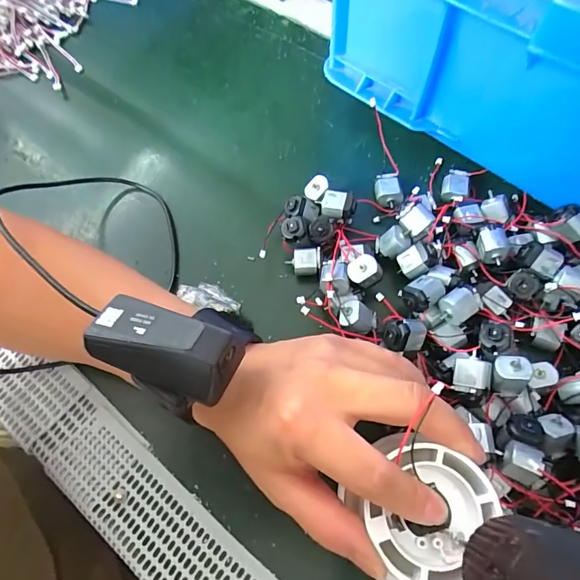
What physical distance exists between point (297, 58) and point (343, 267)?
238mm

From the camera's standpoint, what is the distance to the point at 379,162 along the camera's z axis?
1.101 ft

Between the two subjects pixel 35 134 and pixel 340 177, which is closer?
pixel 340 177

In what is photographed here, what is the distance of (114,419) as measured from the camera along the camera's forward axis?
10.75 inches

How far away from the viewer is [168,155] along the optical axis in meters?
0.38

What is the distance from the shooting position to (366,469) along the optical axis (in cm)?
15.7

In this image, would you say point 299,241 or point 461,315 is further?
point 299,241

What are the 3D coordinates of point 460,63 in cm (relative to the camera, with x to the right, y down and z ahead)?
(10.5, -13.9, 26.0)

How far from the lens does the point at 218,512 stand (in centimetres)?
24.9

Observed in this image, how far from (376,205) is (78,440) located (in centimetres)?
26.3

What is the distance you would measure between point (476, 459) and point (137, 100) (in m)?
0.40

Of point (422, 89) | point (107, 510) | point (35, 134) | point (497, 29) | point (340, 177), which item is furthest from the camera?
point (35, 134)

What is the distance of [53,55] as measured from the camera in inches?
16.74

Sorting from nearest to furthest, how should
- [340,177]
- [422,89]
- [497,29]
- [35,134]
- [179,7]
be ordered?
[497,29]
[422,89]
[340,177]
[35,134]
[179,7]

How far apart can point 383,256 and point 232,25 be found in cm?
29.5

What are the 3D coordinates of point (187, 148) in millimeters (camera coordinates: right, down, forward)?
(-92, -126, 374)

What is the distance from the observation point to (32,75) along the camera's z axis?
1.340ft

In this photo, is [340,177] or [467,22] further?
[340,177]

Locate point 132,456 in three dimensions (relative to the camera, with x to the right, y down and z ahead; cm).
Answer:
(-9.9, 10.5, 26.2)

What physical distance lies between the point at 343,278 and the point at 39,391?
0.719 feet

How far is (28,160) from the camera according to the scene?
15.20 inches

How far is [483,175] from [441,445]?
0.716 ft

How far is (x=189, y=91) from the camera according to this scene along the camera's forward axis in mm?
384
